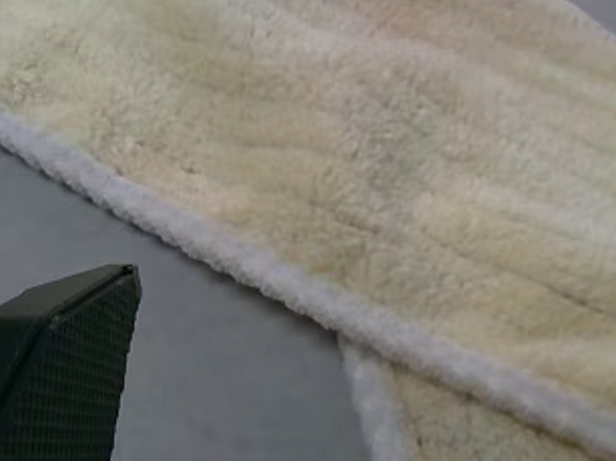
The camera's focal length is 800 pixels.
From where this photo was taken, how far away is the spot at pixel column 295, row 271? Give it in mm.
184 mm
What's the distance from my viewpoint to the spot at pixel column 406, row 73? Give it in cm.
21.8 cm
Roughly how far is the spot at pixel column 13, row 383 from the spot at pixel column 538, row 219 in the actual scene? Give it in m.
0.149 m
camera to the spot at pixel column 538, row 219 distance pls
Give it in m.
0.193 m
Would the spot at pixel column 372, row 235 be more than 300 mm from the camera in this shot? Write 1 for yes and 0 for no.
0
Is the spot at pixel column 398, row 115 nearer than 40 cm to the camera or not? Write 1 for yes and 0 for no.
1
